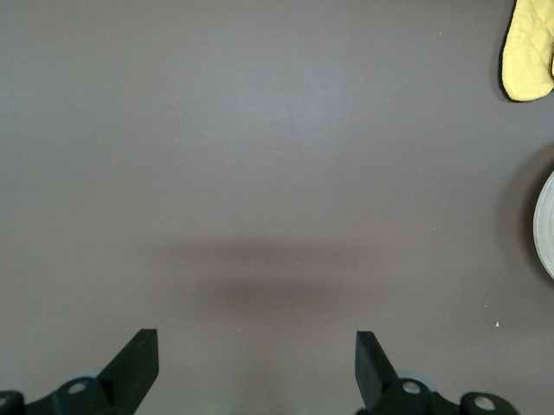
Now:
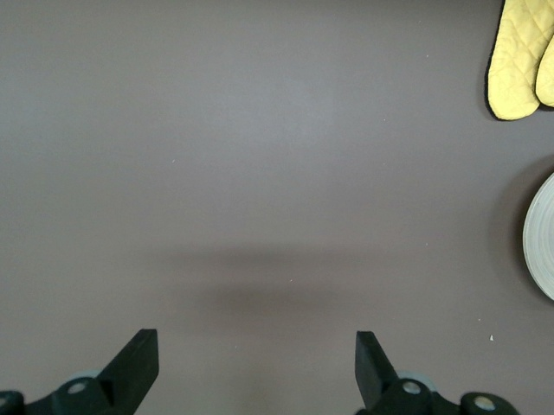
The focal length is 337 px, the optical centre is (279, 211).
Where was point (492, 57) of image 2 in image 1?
[507, 35]
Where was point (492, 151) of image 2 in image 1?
[505, 134]
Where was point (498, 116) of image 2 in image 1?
[511, 97]
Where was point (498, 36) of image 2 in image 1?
[514, 13]
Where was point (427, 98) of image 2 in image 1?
[438, 77]
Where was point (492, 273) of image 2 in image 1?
[501, 259]
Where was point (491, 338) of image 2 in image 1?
[497, 324]
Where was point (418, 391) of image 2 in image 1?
on the gripper
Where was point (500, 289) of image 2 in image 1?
[508, 275]
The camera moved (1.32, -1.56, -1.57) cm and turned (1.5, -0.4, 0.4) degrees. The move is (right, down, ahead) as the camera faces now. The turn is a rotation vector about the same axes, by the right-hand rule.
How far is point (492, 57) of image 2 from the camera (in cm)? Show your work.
Same point in image 1: (507, 35)
Lens distortion: small
With the camera's turn undone = (507, 35) rotated by (-1.5, 0.4, -0.4) degrees = (506, 44)
Shift in x = 506 - 492 = 14 px
Pixels from centre = 506 - 279 = 227 px
Depth = (focal length * move right - pixels from centre * move ahead) / shift = (337 * 1.32 - 227 * (-1.57)) / 14 = (444.84 - (-356.39)) / 14 = 801.23 / 14 = 57.2 cm
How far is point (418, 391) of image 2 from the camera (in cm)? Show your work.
Same point in image 1: it moves with the camera, so can't triangulate
Estimated depth ~ 10.1 cm
